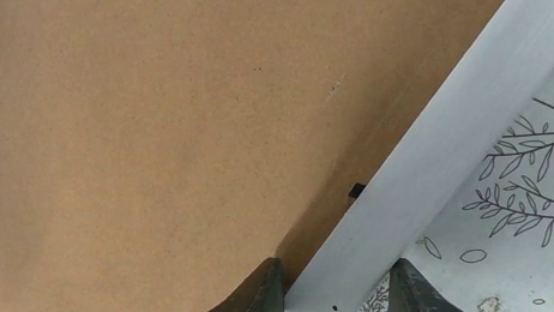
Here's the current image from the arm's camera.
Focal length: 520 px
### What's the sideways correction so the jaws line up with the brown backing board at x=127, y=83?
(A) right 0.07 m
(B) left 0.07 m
B

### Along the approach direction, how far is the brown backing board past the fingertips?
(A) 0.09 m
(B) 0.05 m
B

